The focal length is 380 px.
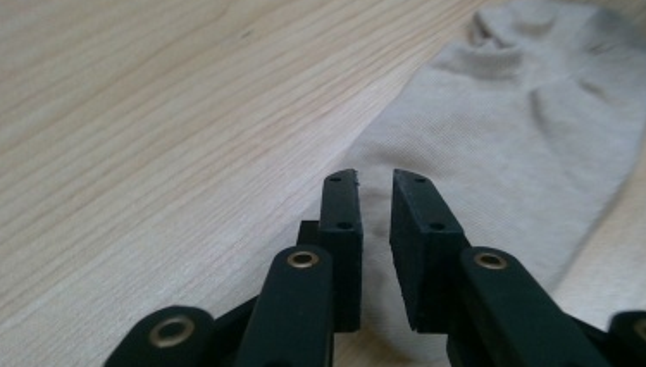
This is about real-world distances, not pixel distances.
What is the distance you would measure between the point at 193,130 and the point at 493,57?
5.14 inches

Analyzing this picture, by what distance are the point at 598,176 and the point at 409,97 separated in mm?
77

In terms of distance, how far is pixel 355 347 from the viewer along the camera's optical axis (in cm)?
11.2

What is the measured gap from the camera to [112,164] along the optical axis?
14.6 centimetres

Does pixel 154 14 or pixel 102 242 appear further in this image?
pixel 154 14

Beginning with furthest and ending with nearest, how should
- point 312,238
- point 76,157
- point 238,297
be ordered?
point 76,157 → point 238,297 → point 312,238

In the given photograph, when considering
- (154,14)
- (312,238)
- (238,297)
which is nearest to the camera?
(312,238)

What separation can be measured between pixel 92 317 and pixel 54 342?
0.039 ft

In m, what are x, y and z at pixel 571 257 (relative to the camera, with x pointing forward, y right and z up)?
(0.122, 0.084, -0.025)

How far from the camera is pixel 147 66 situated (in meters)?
0.170

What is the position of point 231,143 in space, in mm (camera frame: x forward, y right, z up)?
(149, -36, 16)

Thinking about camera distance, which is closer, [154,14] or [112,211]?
[112,211]

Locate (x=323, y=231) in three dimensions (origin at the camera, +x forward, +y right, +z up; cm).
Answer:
(7.6, 0.0, -1.0)

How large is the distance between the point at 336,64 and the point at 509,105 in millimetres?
75

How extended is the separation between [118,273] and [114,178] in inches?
1.48

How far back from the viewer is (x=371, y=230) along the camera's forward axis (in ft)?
0.365

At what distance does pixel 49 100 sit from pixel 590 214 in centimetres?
21.9

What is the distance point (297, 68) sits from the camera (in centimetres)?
16.7

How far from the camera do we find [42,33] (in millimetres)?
182

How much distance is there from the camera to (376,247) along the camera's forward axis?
0.106 meters

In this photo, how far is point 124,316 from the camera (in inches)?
4.70

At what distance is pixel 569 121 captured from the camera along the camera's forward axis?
144 millimetres

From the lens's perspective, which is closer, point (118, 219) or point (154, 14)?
point (118, 219)
